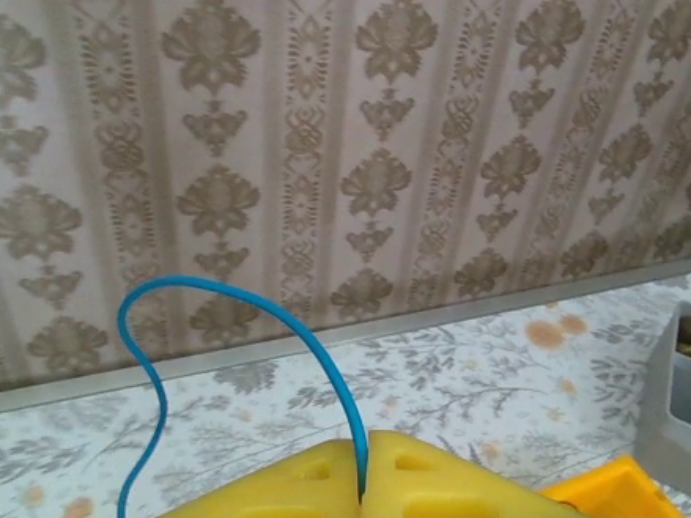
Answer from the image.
**Question:** Looking at this photo, what's the depth of pixel column 443, row 336, in cm?
**Answer:** 63.6

**Question:** how far apart pixel column 210, row 339 and pixel column 674, row 114
Use cm.
**Answer:** 52.6

**Question:** Find the distance between pixel column 674, row 114 and the camera. Use cm.
**Answer:** 62.3

**Question:** From where this photo was taken, how far away is pixel column 589, row 203, in cm?
**Answer:** 67.1

**Question:** How far is pixel column 38, row 238 from where the picture was taken, in cm?
**Answer:** 47.9

